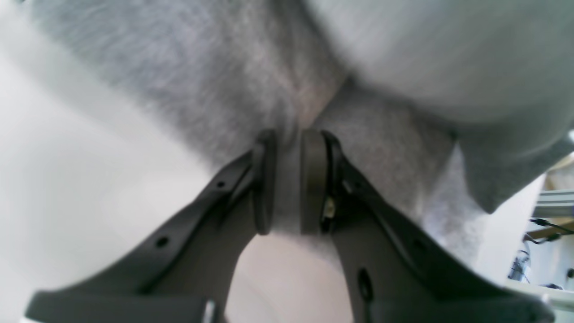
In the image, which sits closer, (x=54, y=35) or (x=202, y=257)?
(x=202, y=257)

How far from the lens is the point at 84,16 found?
3.58 inches

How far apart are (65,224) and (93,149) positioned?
28 millimetres

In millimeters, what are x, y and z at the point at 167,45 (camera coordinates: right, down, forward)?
(-50, -48, 98)

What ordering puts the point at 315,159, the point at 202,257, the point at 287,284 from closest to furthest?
1. the point at 202,257
2. the point at 315,159
3. the point at 287,284

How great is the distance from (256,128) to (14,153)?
0.09 meters

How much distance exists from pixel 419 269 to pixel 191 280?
54 millimetres

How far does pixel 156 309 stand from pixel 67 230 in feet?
0.24

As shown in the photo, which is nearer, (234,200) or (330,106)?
(234,200)

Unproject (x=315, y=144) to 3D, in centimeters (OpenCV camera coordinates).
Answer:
(0.9, -0.7, 8.9)

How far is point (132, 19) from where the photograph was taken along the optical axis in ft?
0.31

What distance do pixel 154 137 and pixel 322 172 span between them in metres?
0.07

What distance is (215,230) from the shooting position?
0.235 ft

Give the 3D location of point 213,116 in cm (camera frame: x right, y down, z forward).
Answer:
(-3.4, -2.1, 10.6)

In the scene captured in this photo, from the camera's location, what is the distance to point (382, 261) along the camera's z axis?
0.214 ft

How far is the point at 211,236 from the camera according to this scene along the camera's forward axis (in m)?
0.07

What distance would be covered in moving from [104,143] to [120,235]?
0.118 ft

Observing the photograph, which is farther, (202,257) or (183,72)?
(183,72)

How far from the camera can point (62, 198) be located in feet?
0.28

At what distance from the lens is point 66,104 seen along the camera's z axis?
0.09 metres

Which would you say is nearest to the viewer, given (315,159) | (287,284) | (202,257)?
(202,257)

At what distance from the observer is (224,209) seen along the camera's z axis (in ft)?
0.25

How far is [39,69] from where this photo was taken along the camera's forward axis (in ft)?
0.29
